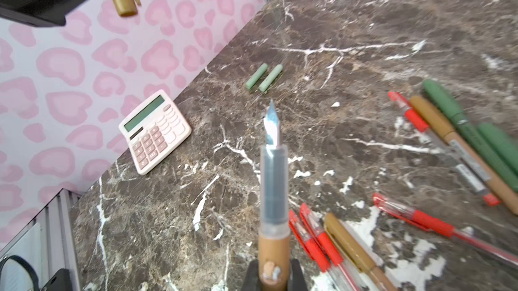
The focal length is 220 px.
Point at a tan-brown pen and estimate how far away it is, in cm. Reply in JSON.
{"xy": [274, 246], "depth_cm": 7.8}
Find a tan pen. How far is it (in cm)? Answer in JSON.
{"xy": [428, 111], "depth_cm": 24.7}
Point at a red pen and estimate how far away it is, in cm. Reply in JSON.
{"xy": [456, 161], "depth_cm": 21.8}
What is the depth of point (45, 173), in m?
0.47
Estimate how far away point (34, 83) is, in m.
0.42
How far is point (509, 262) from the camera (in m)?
0.16
